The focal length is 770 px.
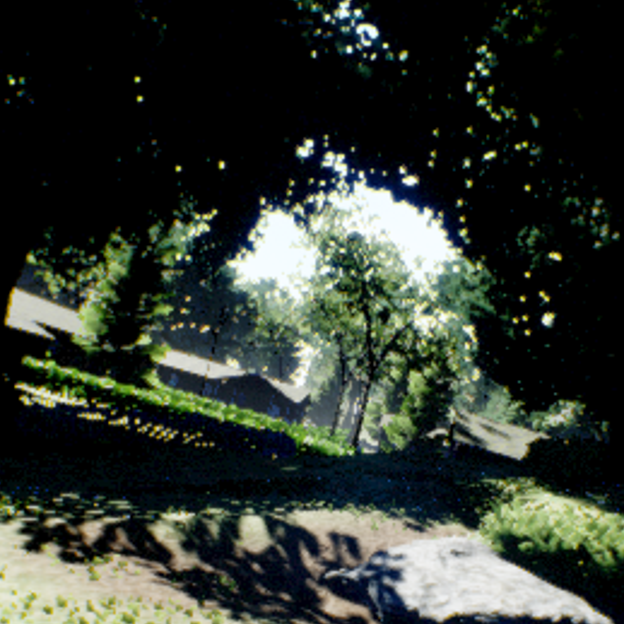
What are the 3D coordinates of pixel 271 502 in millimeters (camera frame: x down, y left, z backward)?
(3713, 757, -14308)

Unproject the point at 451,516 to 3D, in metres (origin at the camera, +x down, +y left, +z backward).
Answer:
(3.90, -2.64, -13.81)

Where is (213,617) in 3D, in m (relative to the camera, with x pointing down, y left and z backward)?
(3.64, 1.16, -8.61)

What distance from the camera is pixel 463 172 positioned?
30302mm

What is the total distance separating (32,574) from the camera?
28.0 feet

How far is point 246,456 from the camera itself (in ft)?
94.4

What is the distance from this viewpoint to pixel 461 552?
1154 cm

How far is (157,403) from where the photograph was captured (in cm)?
5258

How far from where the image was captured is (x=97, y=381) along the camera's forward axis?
53887 millimetres

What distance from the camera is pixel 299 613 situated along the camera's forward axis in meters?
9.82

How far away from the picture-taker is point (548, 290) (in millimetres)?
41060

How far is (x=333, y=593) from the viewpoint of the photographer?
10.8 m
